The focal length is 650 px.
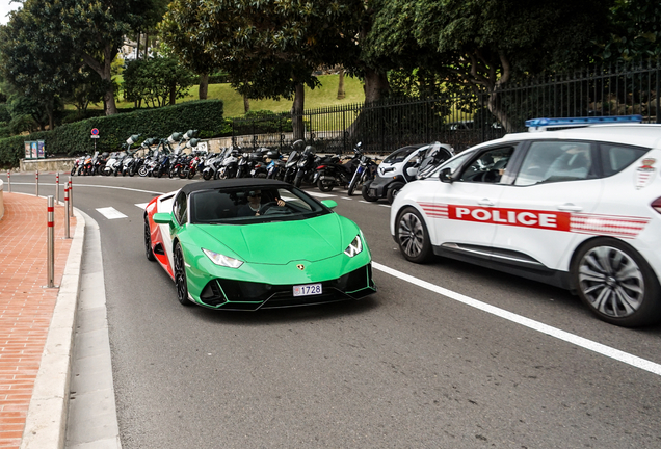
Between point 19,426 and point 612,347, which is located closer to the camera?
point 19,426

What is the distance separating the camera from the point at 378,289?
7051mm

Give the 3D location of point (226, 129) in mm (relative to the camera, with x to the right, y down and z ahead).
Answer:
(-7781, -7084, 48344)

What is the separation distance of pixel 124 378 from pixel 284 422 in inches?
60.4

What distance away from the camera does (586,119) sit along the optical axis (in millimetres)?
7062

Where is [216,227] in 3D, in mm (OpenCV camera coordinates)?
(-1147, 26, 6543)

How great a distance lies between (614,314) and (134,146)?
45.8 m

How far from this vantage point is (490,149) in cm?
728

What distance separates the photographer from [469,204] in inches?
283

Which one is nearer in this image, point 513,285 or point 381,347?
point 381,347

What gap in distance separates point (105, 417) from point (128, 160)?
33352mm

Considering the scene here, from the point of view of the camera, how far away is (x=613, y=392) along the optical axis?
412 cm

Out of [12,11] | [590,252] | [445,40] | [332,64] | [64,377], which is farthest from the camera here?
[12,11]

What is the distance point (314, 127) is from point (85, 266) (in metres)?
20.0

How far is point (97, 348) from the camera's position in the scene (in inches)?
218

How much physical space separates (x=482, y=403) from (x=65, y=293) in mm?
4781

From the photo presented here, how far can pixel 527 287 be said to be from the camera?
7.07 meters

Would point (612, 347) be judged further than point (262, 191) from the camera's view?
No

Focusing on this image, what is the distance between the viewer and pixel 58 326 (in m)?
5.68

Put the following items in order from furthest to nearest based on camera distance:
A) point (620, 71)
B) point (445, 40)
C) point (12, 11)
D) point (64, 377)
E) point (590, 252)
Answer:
point (12, 11) > point (445, 40) > point (620, 71) > point (590, 252) > point (64, 377)

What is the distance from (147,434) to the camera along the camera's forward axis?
3.79 meters

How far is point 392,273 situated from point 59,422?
15.5 ft

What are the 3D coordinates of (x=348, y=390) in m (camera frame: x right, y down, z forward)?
(0.12, 1.10, 4.29)
